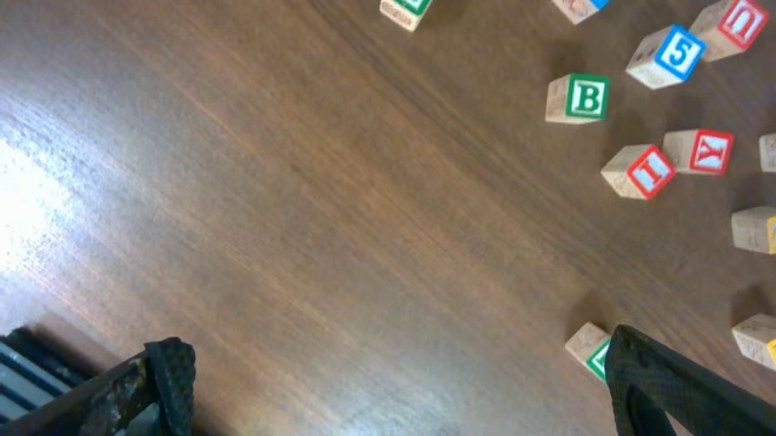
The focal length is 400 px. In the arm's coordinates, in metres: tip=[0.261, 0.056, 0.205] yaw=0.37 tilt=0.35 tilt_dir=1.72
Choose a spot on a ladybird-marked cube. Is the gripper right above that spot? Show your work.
Ladybird-marked cube: pixel (669, 52)
Where the gripper would land: (365, 231)
Error right in the image: about 0.217 m
Error up in the image: about 0.133 m
Image right, in the arm's axes = (cos(yaw), sin(yaw)) = (cos(0.37), sin(0.37)) = (0.932, 0.362)
Image up, in the arm's axes = (-sin(yaw), cos(yaw)) = (-0.362, 0.932)
Move = error right * image right + error up * image up = 0.217 * (0.932, 0.362) + 0.133 * (-0.362, 0.932) = (0.154, 0.203) m
New position = tip + move = (0.261, 0.056) + (0.154, 0.203) = (0.415, 0.259) m
Length of the move = sqrt(0.154^2 + 0.203^2) = 0.255 m
Lined up (within 0.02 m)? 0.255 >= 0.02, so no
